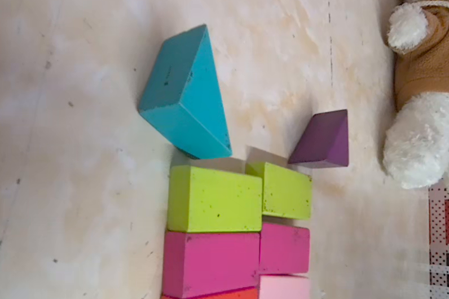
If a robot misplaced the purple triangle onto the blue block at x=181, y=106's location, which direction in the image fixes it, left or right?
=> right
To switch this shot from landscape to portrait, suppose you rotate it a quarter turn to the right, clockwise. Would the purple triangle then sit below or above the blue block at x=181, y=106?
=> below
